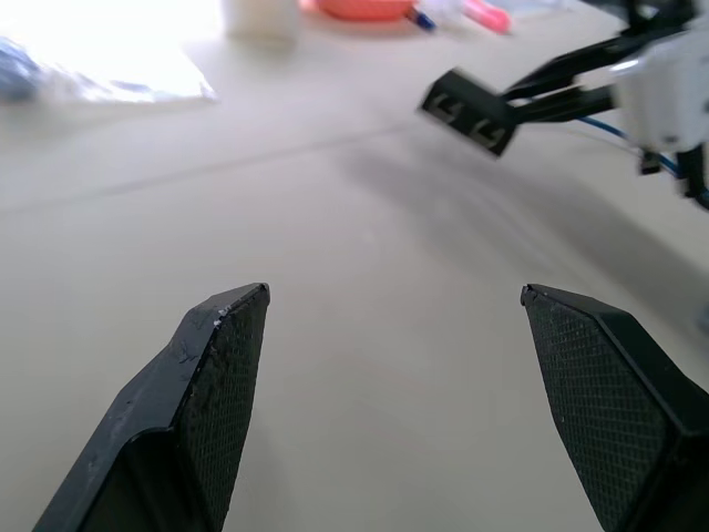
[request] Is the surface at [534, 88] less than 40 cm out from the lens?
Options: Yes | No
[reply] Yes
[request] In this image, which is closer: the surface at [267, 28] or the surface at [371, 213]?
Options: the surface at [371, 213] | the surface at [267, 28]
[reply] the surface at [371, 213]
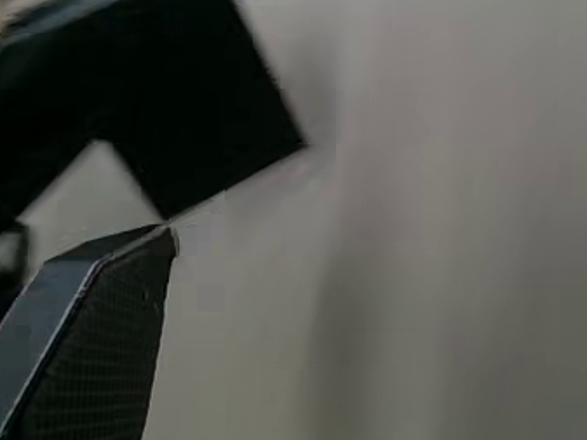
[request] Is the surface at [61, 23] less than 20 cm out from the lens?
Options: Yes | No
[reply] Yes
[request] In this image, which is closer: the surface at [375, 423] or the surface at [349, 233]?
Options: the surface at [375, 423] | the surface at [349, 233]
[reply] the surface at [375, 423]
